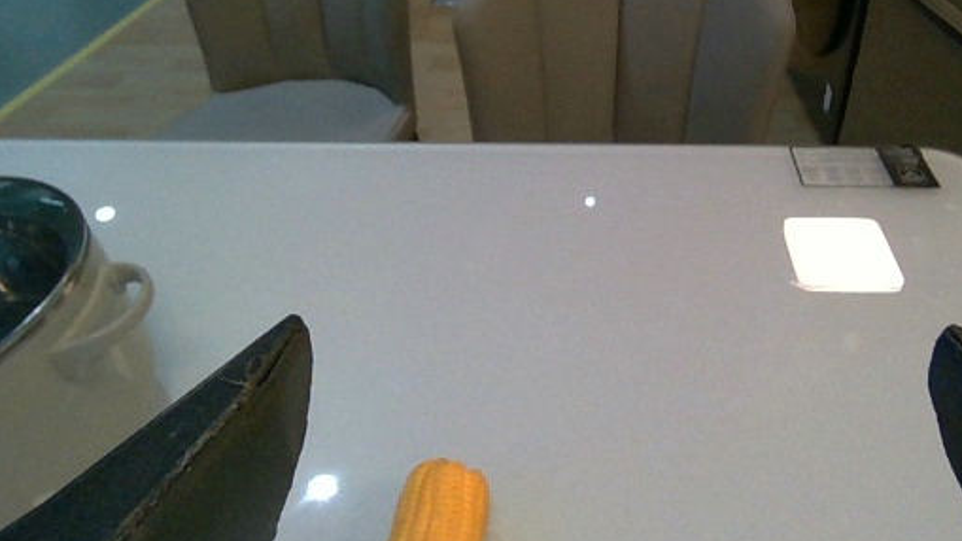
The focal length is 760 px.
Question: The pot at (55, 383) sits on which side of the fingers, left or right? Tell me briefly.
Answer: It's left for the pot.

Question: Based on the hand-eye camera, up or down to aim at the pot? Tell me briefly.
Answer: Camera frame says down.

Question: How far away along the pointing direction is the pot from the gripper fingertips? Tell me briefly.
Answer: It's 0.214 metres.

